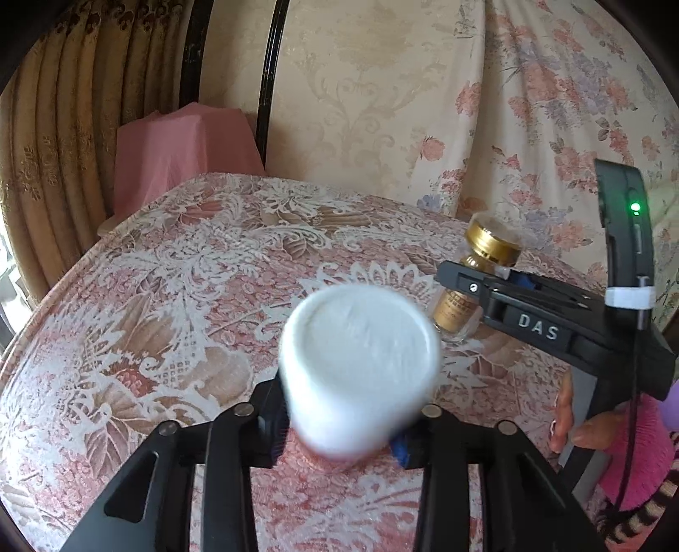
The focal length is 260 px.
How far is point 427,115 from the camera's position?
0.546m

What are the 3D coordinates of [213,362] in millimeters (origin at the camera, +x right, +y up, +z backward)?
(-83, -47, -160)

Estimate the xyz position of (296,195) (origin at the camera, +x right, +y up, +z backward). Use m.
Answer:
(-0.060, 0.150, -0.381)

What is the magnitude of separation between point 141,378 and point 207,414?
58 mm

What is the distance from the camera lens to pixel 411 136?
598 mm

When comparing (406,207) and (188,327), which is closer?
(188,327)

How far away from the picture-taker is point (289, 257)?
0.851 feet

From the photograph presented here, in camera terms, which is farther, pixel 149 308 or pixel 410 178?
pixel 410 178

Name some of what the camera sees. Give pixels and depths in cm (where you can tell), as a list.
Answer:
- jar [455, 310]: 18.8 cm
- white-capped bottle [360, 368]
- floral fabric [552, 106]

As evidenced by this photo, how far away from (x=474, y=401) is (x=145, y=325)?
0.263 metres

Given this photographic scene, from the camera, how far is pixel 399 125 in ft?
1.926

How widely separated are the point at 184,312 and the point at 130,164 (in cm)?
67.3

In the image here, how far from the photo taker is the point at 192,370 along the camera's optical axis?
152 millimetres

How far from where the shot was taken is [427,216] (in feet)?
1.325

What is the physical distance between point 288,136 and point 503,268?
2.410 ft

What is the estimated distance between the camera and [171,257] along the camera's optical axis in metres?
0.233

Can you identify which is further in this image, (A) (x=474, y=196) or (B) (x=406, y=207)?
(A) (x=474, y=196)

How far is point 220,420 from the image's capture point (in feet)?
0.236
